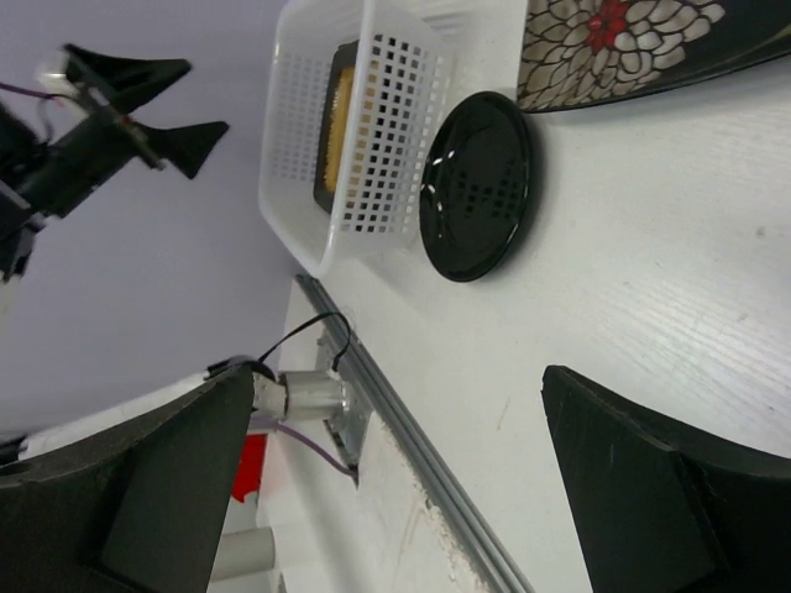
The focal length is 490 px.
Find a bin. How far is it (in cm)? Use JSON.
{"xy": [371, 111], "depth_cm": 40.1}
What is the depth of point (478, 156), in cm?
39.1
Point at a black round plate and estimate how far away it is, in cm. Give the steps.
Pixel: (478, 185)
Edges: (463, 282), (487, 91)
Span in pixels = √((487 − 463)² + (282 − 91)²) = 193 px
True span ≈ 14.8 cm
Distance from the camera = focal length × true span ÷ span in pixels = 490 × 14.8 ÷ 193 = 37.6 cm
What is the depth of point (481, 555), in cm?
38.0
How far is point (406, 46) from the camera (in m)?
0.406
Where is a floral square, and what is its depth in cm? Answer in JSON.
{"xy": [630, 37], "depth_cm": 26.6}
